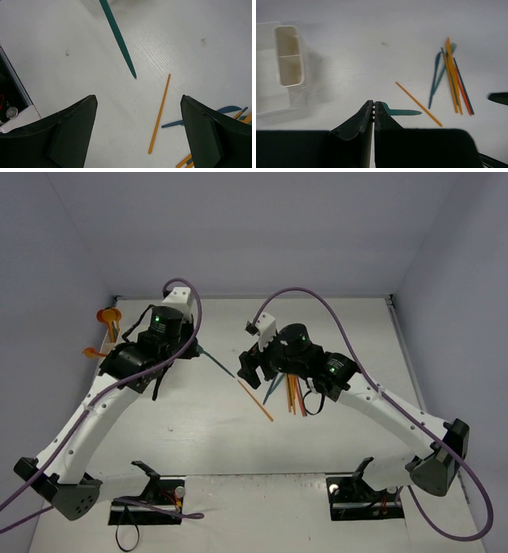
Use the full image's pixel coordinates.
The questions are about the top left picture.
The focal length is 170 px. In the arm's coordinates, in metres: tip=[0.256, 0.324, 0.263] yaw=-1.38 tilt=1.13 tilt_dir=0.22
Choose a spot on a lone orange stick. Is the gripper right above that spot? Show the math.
Lone orange stick: pixel (159, 115)
Going straight down, the gripper lands at: (146, 114)
Offset right in the picture ≈ 0.030 m
Offset up in the picture ≈ -0.002 m
Picture right, in the arm's axes = (cos(yaw), sin(yaw)) = (cos(-1.38), sin(-1.38)) = (0.190, -0.982)
Picture up, in the arm's axes = (-sin(yaw), cos(yaw)) = (0.982, 0.190)
Move = offset right * picture right + offset up * picture up = 0.030 * (0.190, -0.982) + (-0.002) * (0.982, 0.190) = (0.004, -0.030) m
Goal = tip + move = (0.256, 0.324) + (0.004, -0.030) = (0.260, 0.294) m
Length of the move = sqrt(0.004^2 + (-0.030)^2) = 0.030 m
Lined up (within 0.02 m)? 0.030 >= 0.02, so no
